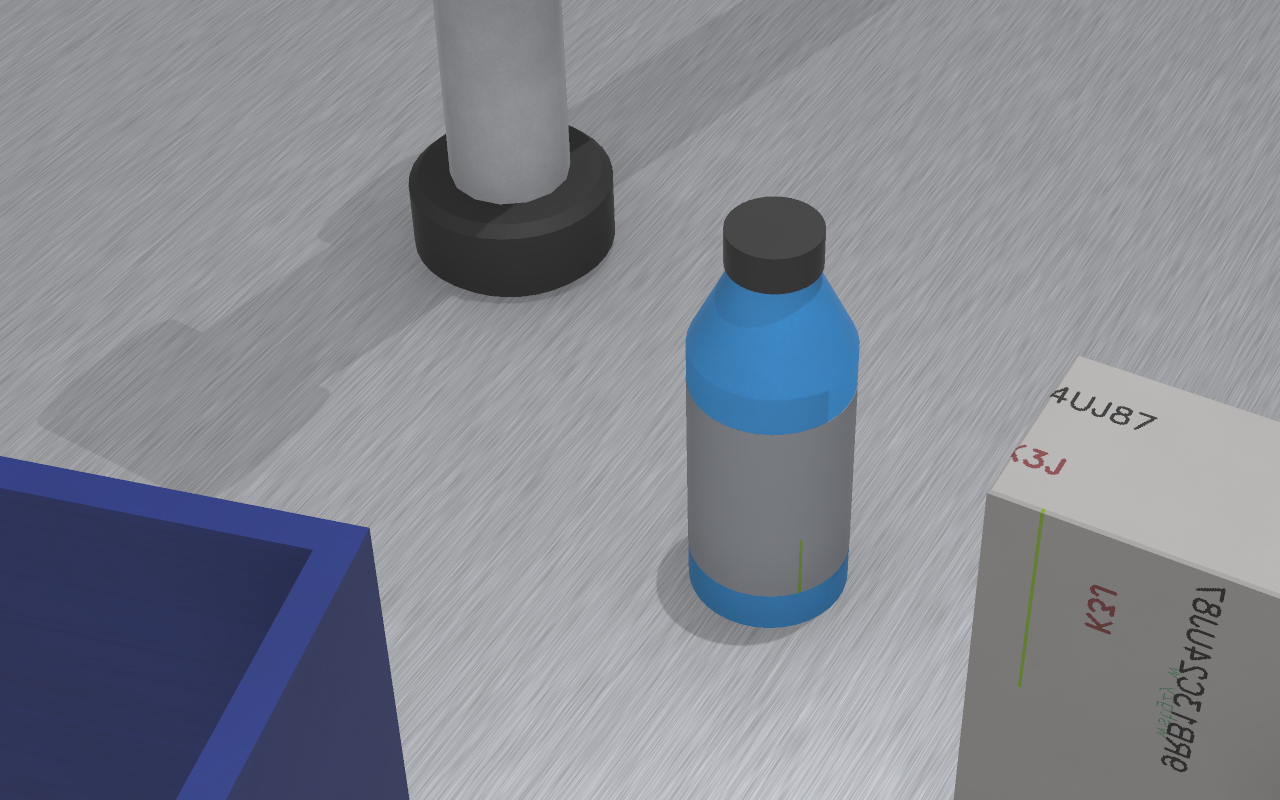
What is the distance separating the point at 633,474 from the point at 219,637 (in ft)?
1.040

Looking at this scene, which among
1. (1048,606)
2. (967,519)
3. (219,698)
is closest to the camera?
(219,698)

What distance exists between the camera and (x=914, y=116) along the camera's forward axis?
952 mm

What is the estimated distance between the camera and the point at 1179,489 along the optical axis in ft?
1.863

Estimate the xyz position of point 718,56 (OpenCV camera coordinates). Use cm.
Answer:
(3.4, -14.9, 98.9)

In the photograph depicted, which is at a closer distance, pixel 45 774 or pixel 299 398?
pixel 45 774

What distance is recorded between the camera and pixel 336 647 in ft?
1.512

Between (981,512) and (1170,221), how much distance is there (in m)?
0.184

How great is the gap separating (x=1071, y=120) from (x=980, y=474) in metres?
0.219

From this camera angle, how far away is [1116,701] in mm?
592

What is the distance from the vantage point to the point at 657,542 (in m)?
0.770

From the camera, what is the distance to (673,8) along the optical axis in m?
1.018

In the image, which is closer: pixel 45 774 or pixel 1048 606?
pixel 45 774

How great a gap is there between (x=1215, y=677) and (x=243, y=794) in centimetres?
26.0

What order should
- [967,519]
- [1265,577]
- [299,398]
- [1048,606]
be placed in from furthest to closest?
[299,398] > [967,519] > [1048,606] > [1265,577]

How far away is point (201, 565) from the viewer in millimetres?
477

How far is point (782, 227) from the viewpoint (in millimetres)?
664

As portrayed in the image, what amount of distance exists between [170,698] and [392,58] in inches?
20.78

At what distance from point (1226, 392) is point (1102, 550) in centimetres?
27.9

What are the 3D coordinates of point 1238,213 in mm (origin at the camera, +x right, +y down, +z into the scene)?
(236, -73, 897)

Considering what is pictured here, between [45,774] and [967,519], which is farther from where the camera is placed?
[967,519]

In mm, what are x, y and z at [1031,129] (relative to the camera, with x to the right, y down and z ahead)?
(162, -112, 943)

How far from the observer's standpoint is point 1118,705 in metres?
0.592
